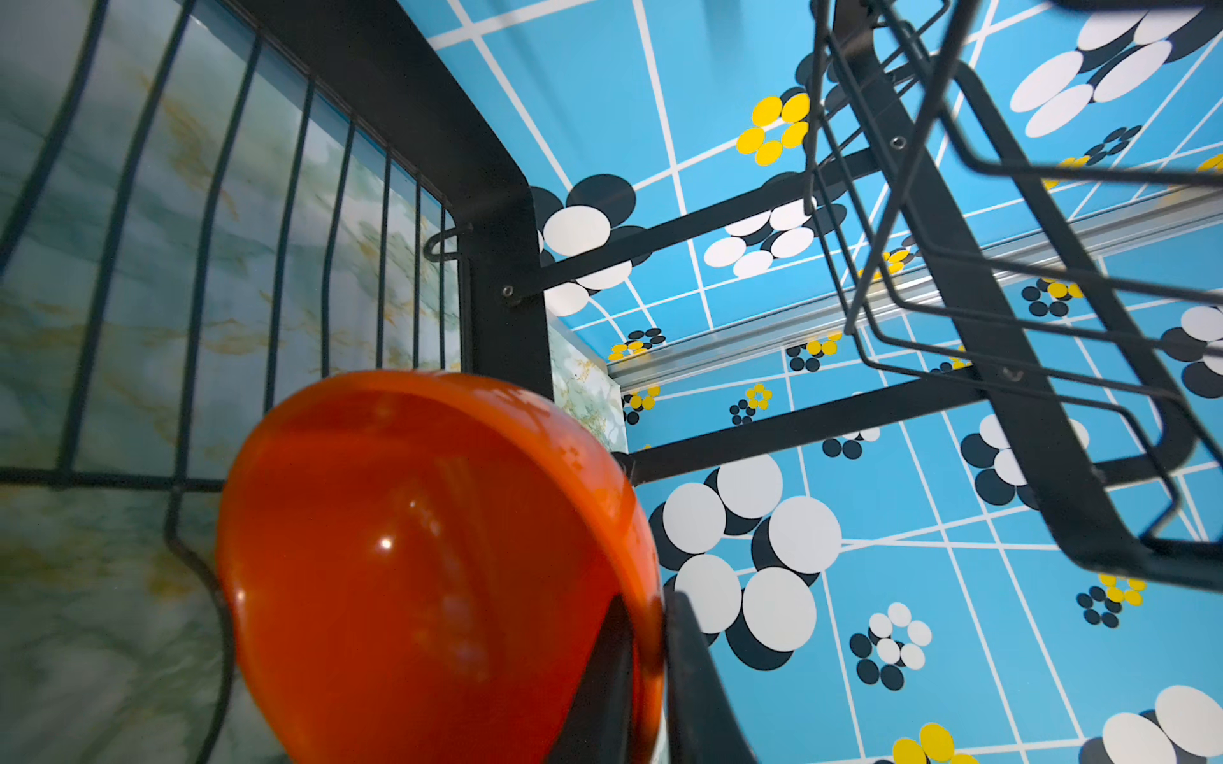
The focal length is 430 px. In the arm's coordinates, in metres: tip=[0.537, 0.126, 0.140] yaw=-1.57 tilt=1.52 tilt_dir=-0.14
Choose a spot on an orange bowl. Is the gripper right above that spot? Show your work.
Orange bowl: pixel (401, 616)
Spot straight below the gripper: (360, 671)
Error right in the picture: about -0.001 m
Error up in the picture: about 0.011 m
Picture right, in the arm's axes = (cos(yaw), sin(yaw)) = (cos(-1.57), sin(-1.57)) = (0.001, -1.000)
Picture up, in the arm's axes = (-sin(yaw), cos(yaw)) = (1.000, 0.001)
Move = error right * picture right + error up * picture up = -0.001 * (0.001, -1.000) + 0.011 * (1.000, 0.001) = (0.011, 0.001) m
Target = tip + move = (0.537, 0.126) + (0.011, 0.001) = (0.548, 0.127) m
Length of the move = sqrt(0.011^2 + 0.001^2) = 0.011 m
Lined up (within 0.02 m)? 0.011 < 0.02, so yes
